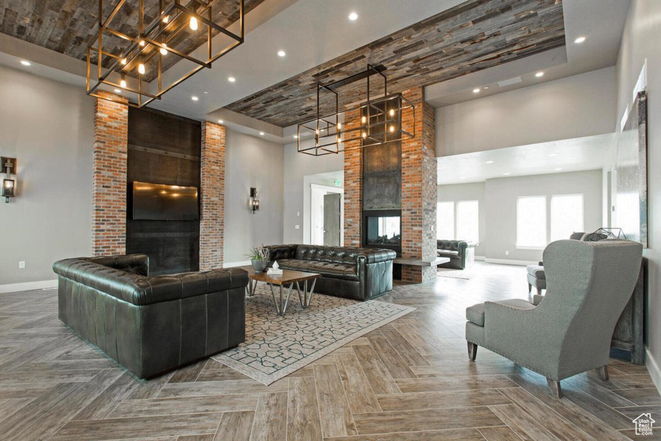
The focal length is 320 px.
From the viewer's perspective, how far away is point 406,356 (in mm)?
2762

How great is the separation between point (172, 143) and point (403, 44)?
17.0 ft

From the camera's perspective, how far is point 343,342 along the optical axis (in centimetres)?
307

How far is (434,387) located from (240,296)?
1.70 metres

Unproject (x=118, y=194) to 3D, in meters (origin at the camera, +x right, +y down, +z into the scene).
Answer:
(-3.99, -0.50, 6.04)

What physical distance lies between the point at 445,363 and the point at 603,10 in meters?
4.01

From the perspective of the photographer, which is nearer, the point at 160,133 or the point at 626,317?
the point at 626,317

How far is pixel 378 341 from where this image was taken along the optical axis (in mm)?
3115

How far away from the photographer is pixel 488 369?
251 centimetres

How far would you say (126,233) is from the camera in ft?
20.5

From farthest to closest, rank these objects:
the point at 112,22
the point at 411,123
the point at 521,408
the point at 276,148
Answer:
the point at 276,148 > the point at 411,123 > the point at 112,22 > the point at 521,408

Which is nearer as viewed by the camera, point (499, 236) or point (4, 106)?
point (4, 106)

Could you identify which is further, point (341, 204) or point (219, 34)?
point (341, 204)

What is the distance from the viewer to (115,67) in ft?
8.96

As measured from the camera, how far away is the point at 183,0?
3768 millimetres

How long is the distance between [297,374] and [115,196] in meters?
5.45

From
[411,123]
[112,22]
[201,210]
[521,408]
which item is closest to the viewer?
[521,408]

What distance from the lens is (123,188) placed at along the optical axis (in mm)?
6094

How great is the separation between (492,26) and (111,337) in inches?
214

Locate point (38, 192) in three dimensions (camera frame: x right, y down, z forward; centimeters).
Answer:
(-478, -46, 525)

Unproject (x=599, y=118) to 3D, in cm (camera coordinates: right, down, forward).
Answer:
(411, -156, 491)

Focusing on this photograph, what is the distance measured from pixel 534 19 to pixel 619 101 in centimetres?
169

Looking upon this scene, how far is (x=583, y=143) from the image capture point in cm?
542
